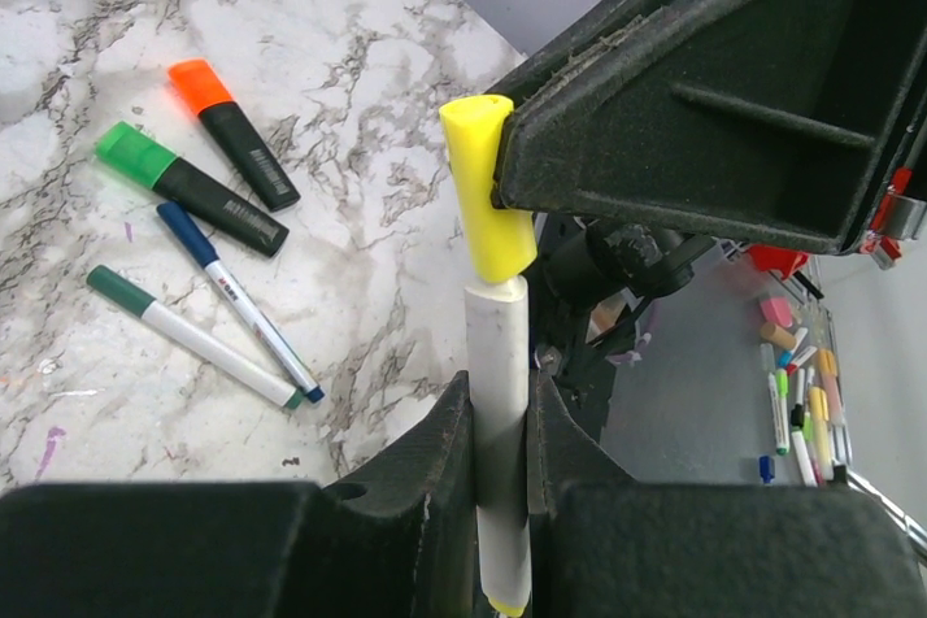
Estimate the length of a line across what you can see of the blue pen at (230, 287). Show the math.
Actual size ≈ 14.1 cm
Edges: (164, 203), (319, 399)
Apparent size = sqrt((319 - 164)^2 + (399 - 203)^2) = 250 px
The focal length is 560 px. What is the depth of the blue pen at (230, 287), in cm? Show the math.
Distance = focal length * actual size / apparent size = 560 * 14.1 / 250 = 31.6 cm
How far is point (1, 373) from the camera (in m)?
0.251
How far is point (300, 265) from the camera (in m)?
0.367
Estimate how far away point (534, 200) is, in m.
0.092
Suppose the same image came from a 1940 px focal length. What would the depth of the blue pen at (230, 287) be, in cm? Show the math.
Distance = focal length * actual size / apparent size = 1940 * 14.1 / 250 = 109.4 cm
